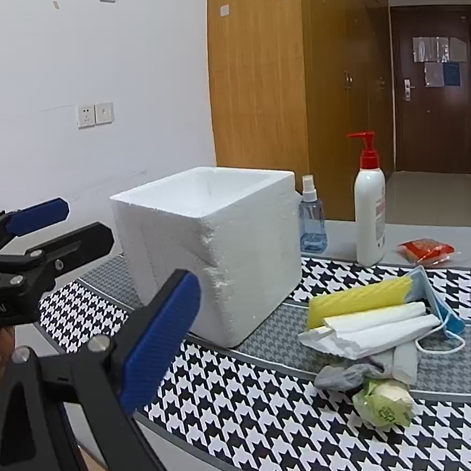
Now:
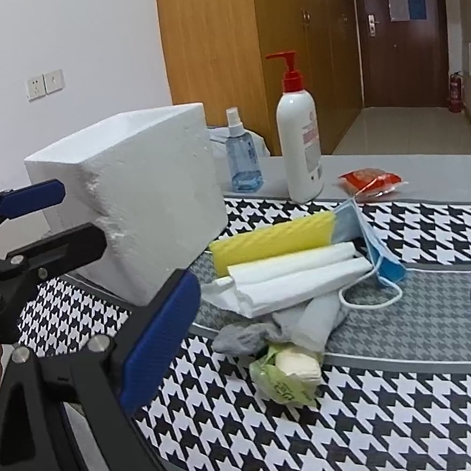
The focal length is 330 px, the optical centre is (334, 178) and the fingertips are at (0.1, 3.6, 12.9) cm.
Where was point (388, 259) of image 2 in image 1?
[453, 316]
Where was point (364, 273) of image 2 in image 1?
[434, 327]
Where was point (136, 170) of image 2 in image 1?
[242, 229]
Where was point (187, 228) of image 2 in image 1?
[272, 281]
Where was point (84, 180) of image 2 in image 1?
[200, 233]
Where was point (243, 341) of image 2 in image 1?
[348, 378]
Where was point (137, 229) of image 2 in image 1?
[236, 279]
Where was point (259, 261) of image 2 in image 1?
[350, 315]
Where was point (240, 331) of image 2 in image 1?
[344, 370]
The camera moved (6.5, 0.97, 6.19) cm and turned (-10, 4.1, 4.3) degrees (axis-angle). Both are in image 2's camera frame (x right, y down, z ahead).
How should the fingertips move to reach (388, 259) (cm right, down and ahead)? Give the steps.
Same point in image 1: (453, 316)
Lens distortion: too large to triangulate
Depth ≈ 27.5 cm
Right of the camera ≈ 4.6 cm
Down from the camera ≈ 7.0 cm
Offset = (right, down, depth) - fingertips = (4.6, 7.0, 27.5) - (0.1, 3.6, 12.9) = (4.5, 3.4, 14.6) cm
Between the fingers? no
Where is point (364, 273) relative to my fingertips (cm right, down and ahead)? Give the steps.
Same point in image 1: (434, 327)
Lens distortion: too large to triangulate
Depth ≈ 27.3 cm
Right of the camera ≈ 2.5 cm
Down from the camera ≈ 8.2 cm
Offset = (right, down, depth) - fingertips = (2.5, 8.2, 27.3) - (0.1, 3.6, 12.9) = (2.4, 4.6, 14.4) cm
Between the fingers? no
